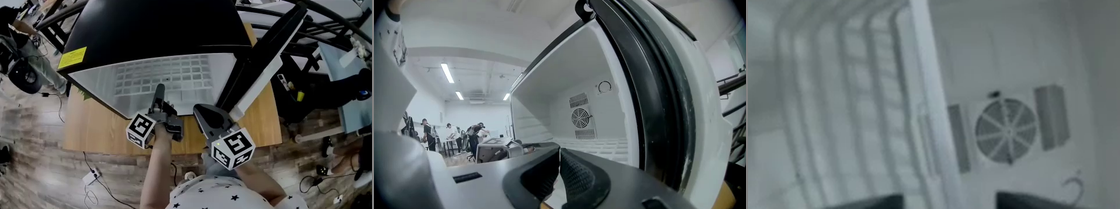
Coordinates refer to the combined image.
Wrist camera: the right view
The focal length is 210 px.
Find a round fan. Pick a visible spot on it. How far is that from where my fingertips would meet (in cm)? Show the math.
Where the fingertips would meet: pixel (965, 187), depth: about 11.0 cm
Round fan: pixel (1004, 131), depth: about 25.1 cm
Forward = object depth - fingertip depth = 25.1 - 11.0 = 14.1 cm
Right of the fingertips: about 5.8 cm
Down from the fingertips: about -0.3 cm
Total distance = sqrt(forward^2 + right^2 + down^2) = sqrt(14.1^2 + 5.8^2 + (-0.3)^2) = 15.2 cm
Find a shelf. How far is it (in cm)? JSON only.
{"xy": [921, 139], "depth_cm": 24.2}
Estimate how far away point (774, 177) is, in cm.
15.4
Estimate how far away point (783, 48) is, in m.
0.200
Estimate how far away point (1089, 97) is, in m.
0.263
